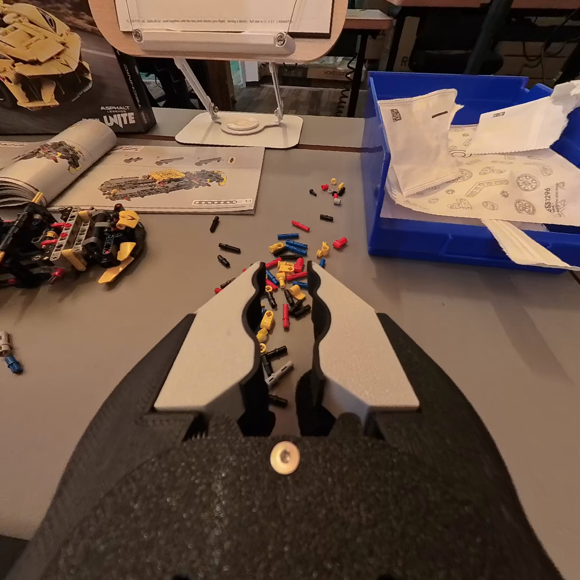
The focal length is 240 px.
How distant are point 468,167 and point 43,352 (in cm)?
42.3

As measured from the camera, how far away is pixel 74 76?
0.392 metres

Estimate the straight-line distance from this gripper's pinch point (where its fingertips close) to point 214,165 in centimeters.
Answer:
31.4

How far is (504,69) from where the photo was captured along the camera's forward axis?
1.689 m

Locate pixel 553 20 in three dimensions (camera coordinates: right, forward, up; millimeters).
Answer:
(1263, 1168, 1291)

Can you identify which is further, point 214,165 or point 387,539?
point 214,165

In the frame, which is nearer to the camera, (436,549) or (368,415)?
(436,549)

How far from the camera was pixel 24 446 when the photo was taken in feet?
0.490

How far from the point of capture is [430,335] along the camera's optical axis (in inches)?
7.86

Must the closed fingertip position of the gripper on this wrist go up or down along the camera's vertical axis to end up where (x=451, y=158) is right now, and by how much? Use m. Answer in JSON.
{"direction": "up", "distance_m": 0.121}

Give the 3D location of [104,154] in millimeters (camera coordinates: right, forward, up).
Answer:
(-301, 396, 220)

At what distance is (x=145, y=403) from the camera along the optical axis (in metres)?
0.064

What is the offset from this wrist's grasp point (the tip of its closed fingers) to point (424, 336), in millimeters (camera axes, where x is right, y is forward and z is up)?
(110, 46, -53)

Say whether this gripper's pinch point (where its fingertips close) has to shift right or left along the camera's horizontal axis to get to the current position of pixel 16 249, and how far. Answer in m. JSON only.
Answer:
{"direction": "left", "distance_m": 0.241}

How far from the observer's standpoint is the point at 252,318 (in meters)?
0.102

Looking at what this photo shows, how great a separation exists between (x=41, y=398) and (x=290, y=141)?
46.7cm

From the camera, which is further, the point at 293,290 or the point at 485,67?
the point at 485,67

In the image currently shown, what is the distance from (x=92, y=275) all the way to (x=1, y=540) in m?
0.188

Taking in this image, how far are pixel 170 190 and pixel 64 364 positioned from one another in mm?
243

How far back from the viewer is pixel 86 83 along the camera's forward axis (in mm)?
400

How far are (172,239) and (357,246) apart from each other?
0.676ft

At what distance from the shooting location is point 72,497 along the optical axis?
4.7 centimetres

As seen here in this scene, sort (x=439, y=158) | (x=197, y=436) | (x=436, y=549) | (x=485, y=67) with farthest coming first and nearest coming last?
(x=485, y=67) > (x=439, y=158) > (x=197, y=436) > (x=436, y=549)

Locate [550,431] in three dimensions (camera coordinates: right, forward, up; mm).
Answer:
(167, 156, -91)

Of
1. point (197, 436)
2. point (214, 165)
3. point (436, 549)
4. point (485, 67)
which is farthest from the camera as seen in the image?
point (485, 67)

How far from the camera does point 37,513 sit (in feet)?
0.428

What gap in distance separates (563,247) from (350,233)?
17.5 cm
